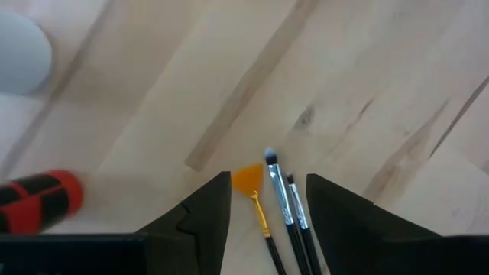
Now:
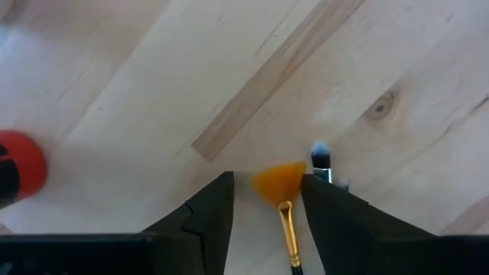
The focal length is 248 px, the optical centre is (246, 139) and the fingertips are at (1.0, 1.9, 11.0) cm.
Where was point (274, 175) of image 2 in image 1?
[243, 174]
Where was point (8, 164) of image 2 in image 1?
[61, 191]
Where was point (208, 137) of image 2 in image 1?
[196, 155]
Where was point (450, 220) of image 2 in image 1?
[364, 187]
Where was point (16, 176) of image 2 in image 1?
[66, 199]
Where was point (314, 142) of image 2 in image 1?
[265, 149]
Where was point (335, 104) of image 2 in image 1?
[276, 119]
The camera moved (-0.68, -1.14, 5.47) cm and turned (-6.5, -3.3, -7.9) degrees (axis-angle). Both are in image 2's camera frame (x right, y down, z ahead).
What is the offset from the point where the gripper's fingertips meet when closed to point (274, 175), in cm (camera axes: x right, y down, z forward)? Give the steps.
In image 1: (243, 174)
Lens distortion: small
Without the rotation = (243, 174) rotated by (6.5, 3.3, 7.9) degrees = (254, 146)
Parallax in y = 146 - 175 = -29 px
Pixels from centre = 146 - 139 = 7 px
Depth = (focal length * move down - pixels from centre * move ahead) / parallax = (248 * (-1.14) - 7 * 5.47) / (-29) = (-282.72 - 38.29) / (-29) = -321.01 / (-29) = 11.1 cm
Right of the camera = (x - centre x) * depth / focal length = (274 - 246) * 11.1 / 248 = 1.3 cm
Down from the camera = (y - centre y) * depth / focal length = (175 - 139) * 11.1 / 248 = 1.6 cm
From the fingertips = (right, down, depth) - fingertips = (1.3, 1.6, 11.1) - (1.0, 1.9, 11.0) = (0.3, -0.3, 0.1) cm
Between the fingers? yes
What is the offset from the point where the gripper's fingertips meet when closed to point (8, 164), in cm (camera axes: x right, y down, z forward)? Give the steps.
In image 1: (61, 191)
Lens distortion: small
Without the rotation = (61, 191) rotated by (6.5, 3.3, 7.9) degrees = (81, 137)
Parallax in x = 81 - 8 = 73 px
Pixels from centre = 81 - 246 = -165 px
Depth = (focal length * move right - pixels from centre * move ahead) / parallax = (248 * (-0.68) - (-165) * 5.47) / 73 = (-168.64 - (-902.55)) / 73 = 733.91 / 73 = 10.1 cm
Right of the camera = (x - centre x) * depth / focal length = (8 - 246) * 10.1 / 248 = -9.7 cm
Down from the camera = (y - centre y) * depth / focal length = (164 - 139) * 10.1 / 248 = 1.0 cm
From the fingertips = (right, down, depth) - fingertips = (-9.7, 1.0, 10.1) - (1.0, 1.9, 11.0) = (-10.7, -0.9, -0.9) cm
Between the fingers? no
